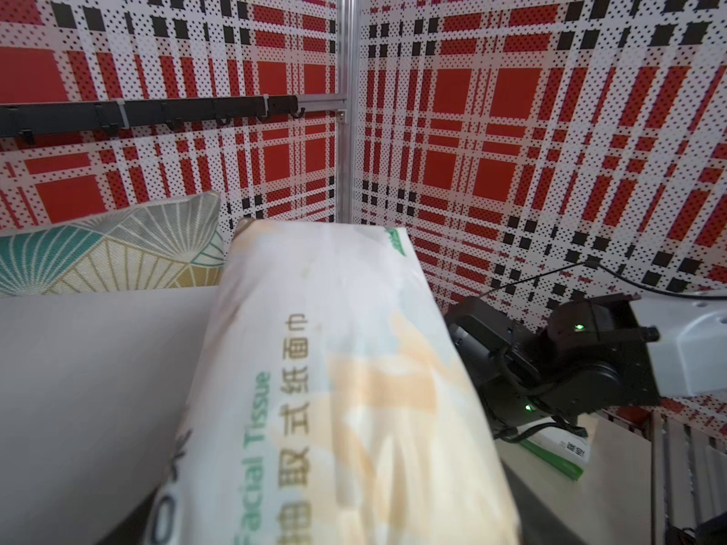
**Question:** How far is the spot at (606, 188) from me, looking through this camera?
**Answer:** 20.9 inches.

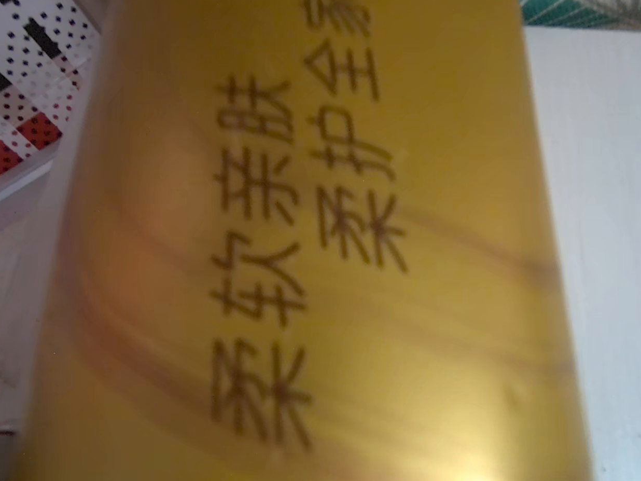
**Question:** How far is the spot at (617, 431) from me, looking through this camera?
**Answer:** 4.2 inches.

